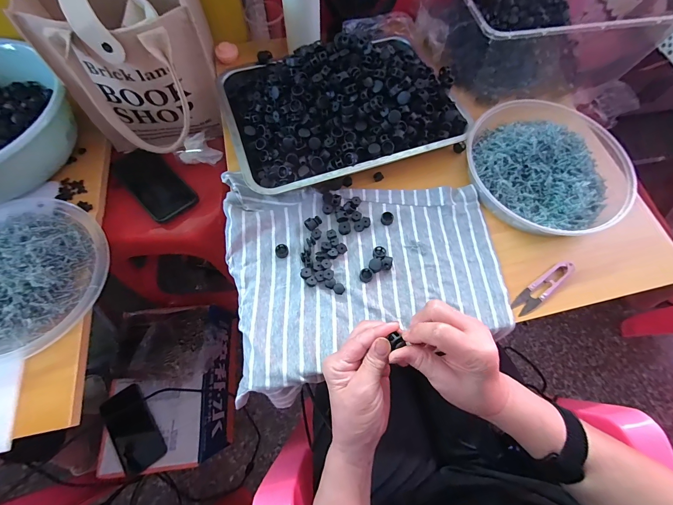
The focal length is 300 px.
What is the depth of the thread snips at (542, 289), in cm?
37.9
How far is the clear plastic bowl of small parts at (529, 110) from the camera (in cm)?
41.8
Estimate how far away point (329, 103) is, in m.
0.389
